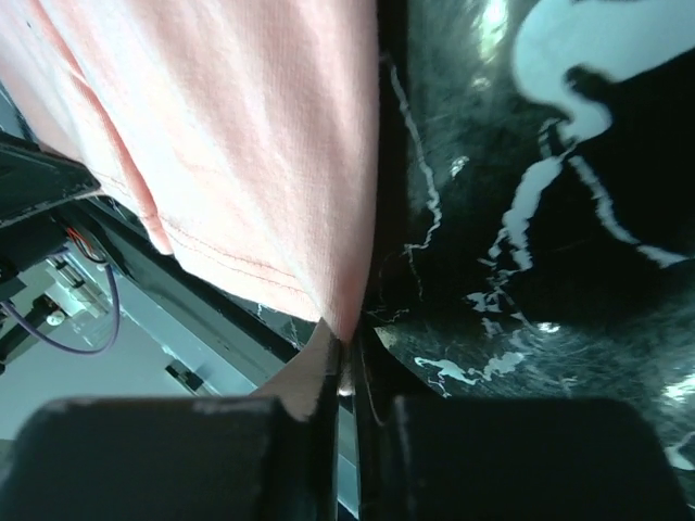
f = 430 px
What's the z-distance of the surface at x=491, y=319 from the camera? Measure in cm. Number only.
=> 10.1
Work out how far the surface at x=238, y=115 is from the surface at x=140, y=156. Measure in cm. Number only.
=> 7.6
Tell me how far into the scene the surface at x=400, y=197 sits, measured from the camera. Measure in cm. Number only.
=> 9.3
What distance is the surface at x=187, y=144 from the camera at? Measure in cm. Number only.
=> 12.5
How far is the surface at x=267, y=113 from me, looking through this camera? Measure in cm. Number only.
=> 8.7
